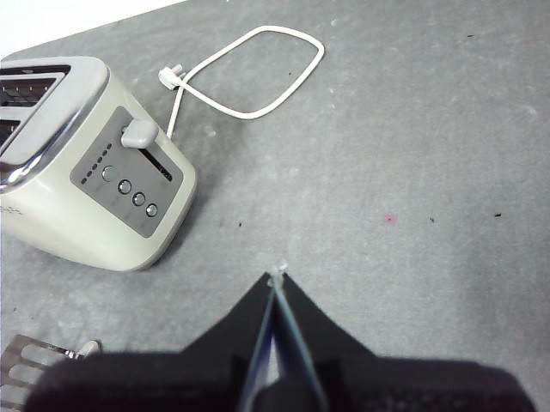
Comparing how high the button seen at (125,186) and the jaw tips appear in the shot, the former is higher.
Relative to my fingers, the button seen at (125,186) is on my left.
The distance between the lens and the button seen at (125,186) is 35.8 cm.
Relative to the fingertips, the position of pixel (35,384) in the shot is lower.
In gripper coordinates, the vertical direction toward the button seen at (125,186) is down.
